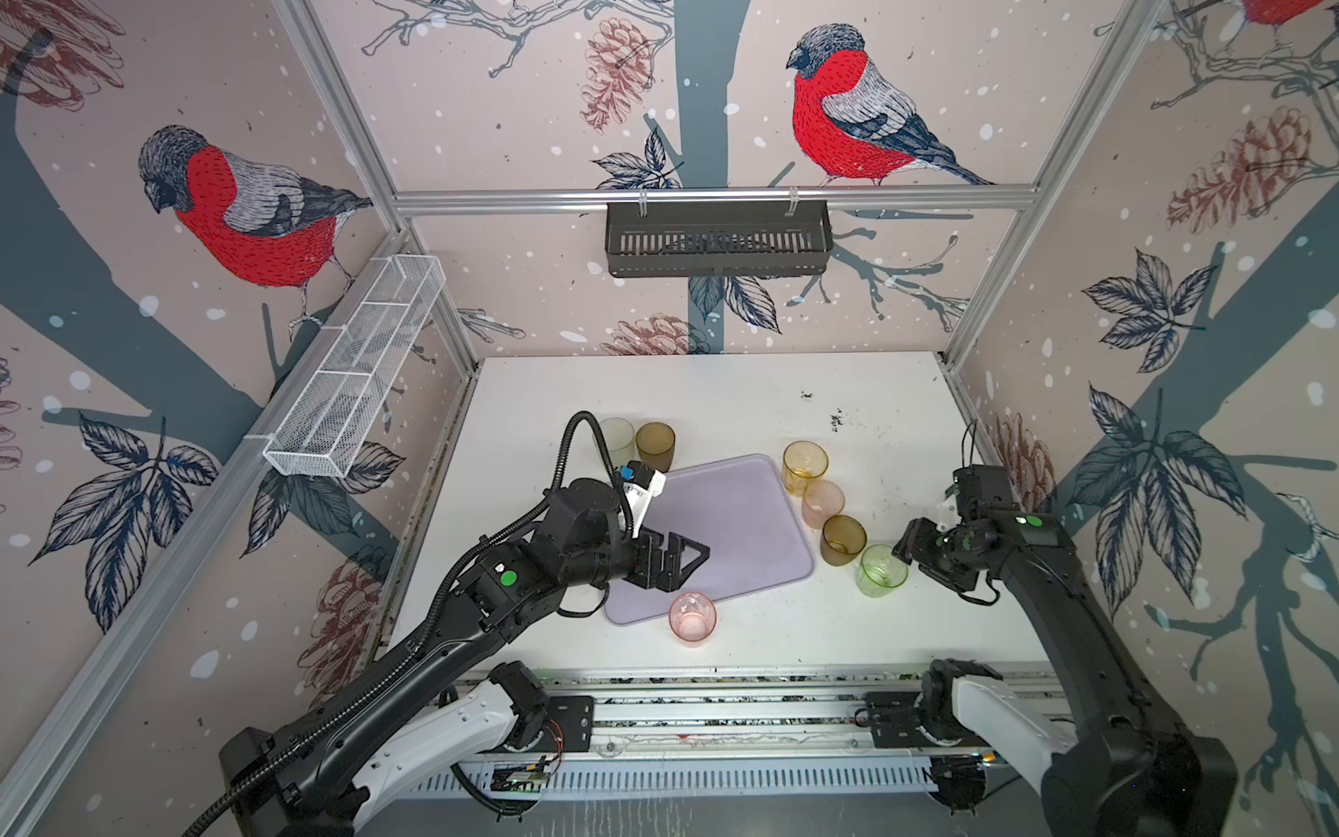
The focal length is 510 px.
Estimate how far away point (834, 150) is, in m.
0.91
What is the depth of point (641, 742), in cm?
73.2
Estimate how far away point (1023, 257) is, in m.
1.02
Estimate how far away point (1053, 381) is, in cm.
92.0
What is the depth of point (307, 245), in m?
0.77
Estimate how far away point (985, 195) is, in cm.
93.5
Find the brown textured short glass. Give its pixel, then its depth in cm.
(843, 537), 89.4 cm
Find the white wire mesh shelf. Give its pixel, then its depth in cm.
(316, 433), 70.7 cm
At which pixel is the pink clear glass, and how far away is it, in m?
(692, 619), 0.838 m
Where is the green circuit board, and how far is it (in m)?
(501, 778), 0.715 m
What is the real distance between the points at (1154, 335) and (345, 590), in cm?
128.6
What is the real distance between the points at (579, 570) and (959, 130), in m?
0.94
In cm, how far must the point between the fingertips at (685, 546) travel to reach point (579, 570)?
18.2
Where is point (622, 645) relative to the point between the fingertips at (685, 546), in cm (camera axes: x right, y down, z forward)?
-10.3, 20.1, 13.5
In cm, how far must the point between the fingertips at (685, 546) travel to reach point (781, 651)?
27.4
